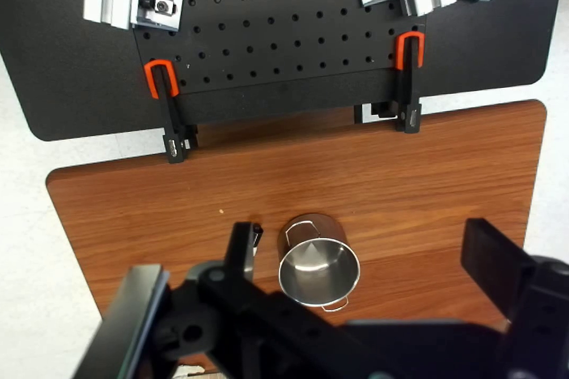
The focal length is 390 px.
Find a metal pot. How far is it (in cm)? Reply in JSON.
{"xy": [319, 269], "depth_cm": 51.4}
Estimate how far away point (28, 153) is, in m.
1.133
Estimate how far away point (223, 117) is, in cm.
44.5
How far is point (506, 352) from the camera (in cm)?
7.7
